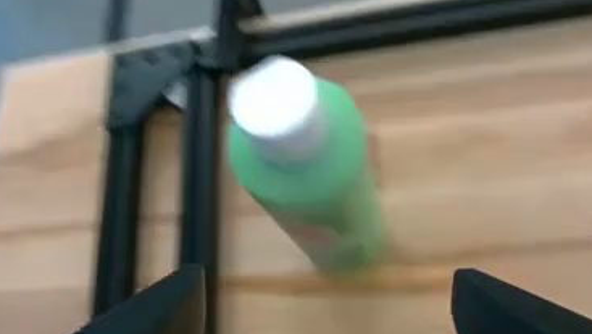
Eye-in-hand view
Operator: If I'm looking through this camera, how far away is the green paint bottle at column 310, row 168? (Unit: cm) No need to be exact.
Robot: 17
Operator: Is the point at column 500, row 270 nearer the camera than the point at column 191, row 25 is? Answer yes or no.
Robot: Yes
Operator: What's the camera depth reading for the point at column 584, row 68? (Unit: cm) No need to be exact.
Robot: 31
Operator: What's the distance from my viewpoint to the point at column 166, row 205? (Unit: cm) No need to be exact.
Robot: 33
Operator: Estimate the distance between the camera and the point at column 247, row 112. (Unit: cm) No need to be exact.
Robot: 16
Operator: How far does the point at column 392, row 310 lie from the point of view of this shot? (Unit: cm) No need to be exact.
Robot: 28
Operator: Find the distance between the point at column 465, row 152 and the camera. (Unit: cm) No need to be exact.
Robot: 31
